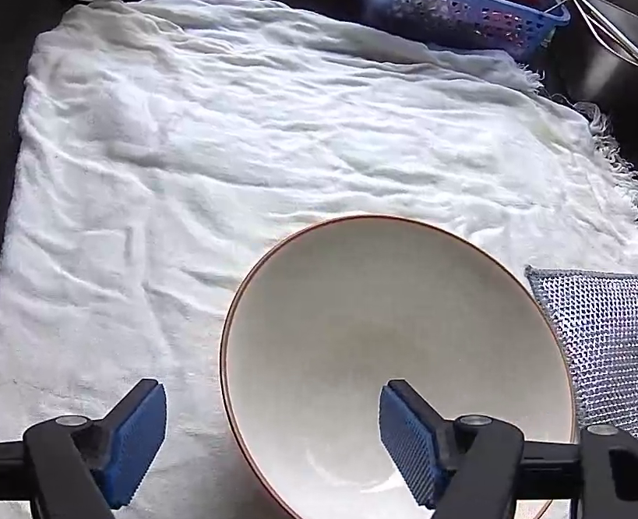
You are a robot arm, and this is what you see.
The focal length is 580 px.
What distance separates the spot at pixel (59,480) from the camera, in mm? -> 77 mm, roughly.
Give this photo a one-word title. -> Tableware
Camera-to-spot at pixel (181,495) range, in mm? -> It's 186 mm away.
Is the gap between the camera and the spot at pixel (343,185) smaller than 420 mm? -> yes
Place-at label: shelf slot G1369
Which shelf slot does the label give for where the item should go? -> The item should go in shelf slot G1369.
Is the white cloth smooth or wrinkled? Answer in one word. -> Wrinkled
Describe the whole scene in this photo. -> A round, cream-coloured dish with a thin brown rim rests on a wrinkled white cloth, with a silvery mesh cloth to its right. Black gripper fingers with blue textured pads reach in at the bottom of the view. A blue plastic basket and part of a metal container can be seen at the top.
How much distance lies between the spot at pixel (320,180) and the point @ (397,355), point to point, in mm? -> It comes to 109 mm.
